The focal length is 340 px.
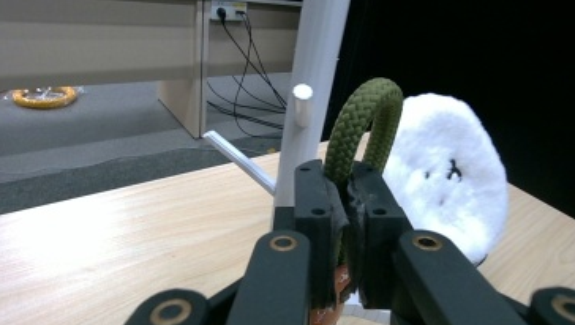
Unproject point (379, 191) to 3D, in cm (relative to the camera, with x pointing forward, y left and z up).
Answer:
(9.0, -2.5, -0.8)

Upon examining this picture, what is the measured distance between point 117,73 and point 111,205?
1.223 m

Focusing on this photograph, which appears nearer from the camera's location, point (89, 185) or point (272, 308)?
point (272, 308)

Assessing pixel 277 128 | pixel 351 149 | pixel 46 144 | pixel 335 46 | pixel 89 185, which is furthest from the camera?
pixel 277 128

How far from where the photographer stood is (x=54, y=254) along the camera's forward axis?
31.1 centimetres

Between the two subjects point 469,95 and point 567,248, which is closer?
point 567,248

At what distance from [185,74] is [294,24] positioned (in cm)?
62.0

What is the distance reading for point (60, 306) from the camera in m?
0.271

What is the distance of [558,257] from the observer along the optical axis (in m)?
0.400

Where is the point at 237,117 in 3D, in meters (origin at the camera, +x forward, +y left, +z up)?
(2.000, 0.283, 0.260)

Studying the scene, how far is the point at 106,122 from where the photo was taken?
1.788 metres

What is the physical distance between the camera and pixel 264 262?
0.065 meters

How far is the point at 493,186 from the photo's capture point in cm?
28.4

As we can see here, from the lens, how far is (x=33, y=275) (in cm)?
29.1

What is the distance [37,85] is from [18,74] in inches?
2.40

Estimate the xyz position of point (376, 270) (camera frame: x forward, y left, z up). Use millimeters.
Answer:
(81, -22, -26)

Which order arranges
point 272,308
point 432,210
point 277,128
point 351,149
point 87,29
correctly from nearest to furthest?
point 272,308 → point 351,149 → point 432,210 → point 87,29 → point 277,128

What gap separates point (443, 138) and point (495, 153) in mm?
54

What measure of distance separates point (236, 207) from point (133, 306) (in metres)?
0.151

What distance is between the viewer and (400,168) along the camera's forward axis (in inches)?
10.07

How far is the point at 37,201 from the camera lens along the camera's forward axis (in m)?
1.264

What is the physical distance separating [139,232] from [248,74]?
1533 mm

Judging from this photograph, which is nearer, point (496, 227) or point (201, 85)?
point (496, 227)
